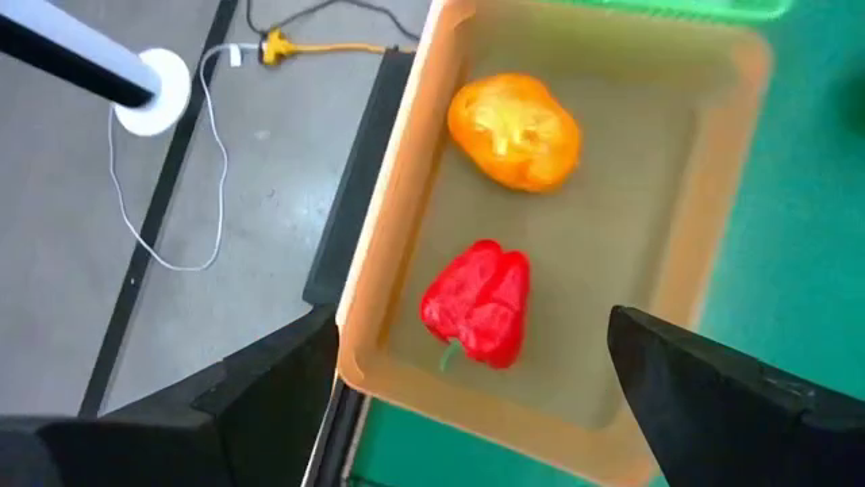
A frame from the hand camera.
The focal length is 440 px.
[request] Figure out whether the orange pepper at <515, 129> lies left or right of the hand.
[reply] Right.
[request] Project the fingertip-to-orange pepper at <515, 129> vector onto the approach axis: how long is it?
[reply] 174 mm.
[request] From the fingertips, how far forward (along the gripper axis) is the red pepper at <476, 305>?
[reply] 130 mm.
